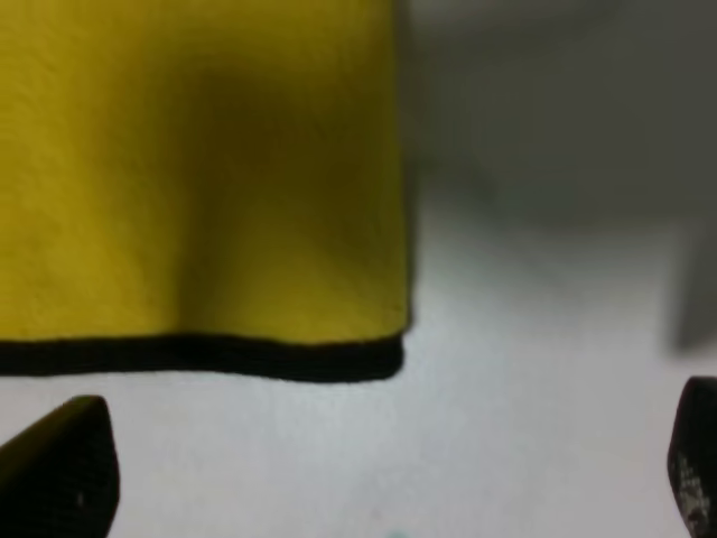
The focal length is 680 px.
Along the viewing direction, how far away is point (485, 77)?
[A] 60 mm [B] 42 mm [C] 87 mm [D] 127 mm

D

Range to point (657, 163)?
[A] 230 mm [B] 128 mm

B

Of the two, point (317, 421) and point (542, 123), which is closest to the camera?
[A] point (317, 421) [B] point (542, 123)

B

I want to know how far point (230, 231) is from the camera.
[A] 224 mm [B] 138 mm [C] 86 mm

B

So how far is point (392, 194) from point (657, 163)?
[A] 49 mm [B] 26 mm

A

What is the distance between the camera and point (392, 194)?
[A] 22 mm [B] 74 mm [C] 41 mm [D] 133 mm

D

